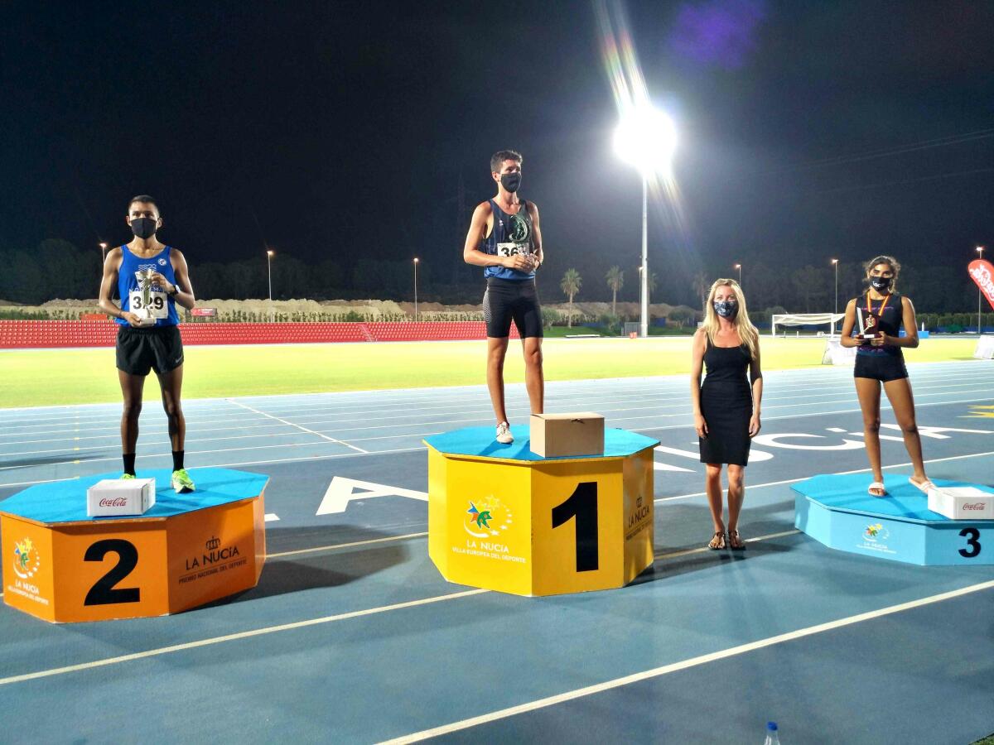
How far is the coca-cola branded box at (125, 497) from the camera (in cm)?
409.8
